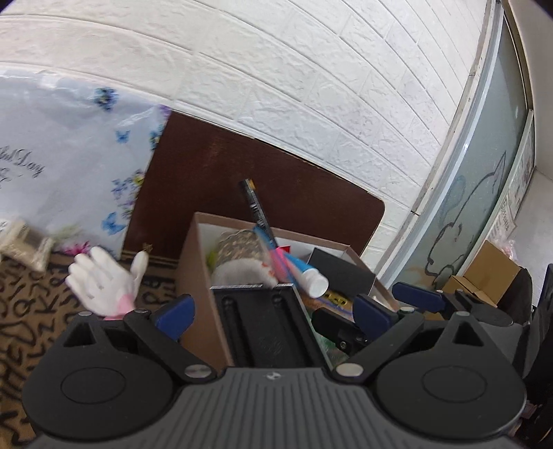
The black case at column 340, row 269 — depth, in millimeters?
About 374 mm.

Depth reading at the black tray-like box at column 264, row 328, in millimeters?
The depth is 218 mm.

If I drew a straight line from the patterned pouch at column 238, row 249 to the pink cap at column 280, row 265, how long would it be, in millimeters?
My estimate is 50 mm.

